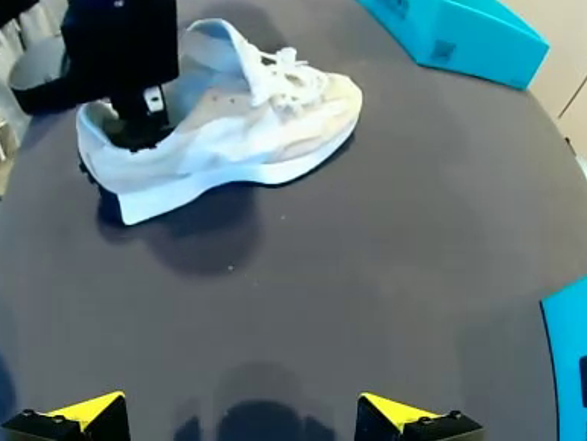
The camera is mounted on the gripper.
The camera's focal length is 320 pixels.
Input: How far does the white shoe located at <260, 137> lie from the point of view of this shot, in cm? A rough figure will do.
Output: 28 cm
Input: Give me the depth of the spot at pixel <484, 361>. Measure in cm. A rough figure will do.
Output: 25 cm
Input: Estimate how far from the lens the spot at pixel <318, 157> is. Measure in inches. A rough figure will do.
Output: 12 in
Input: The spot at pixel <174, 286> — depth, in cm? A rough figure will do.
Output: 26 cm
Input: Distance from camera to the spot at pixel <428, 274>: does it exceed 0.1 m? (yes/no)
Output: yes
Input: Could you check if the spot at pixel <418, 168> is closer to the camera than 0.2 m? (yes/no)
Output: no
